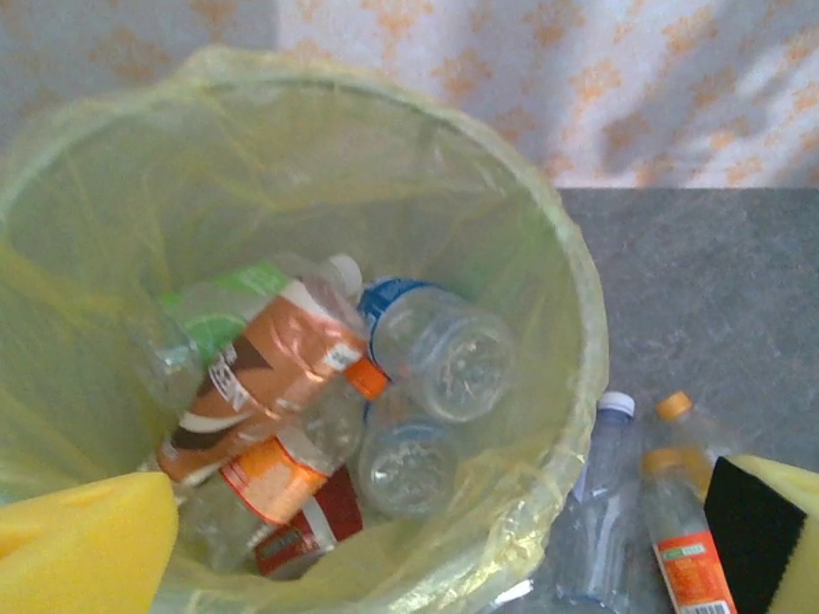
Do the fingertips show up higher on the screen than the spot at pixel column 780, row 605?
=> yes
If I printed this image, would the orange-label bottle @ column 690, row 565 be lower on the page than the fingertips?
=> yes
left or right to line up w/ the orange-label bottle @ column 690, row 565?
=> right
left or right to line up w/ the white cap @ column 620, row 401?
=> right
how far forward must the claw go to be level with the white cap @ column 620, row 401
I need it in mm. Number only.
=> 336
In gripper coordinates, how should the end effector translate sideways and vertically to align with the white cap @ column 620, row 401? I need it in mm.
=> 169 to the right, 243 down
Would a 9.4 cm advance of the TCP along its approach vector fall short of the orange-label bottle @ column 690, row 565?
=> yes
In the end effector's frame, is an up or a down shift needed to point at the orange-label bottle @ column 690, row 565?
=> down
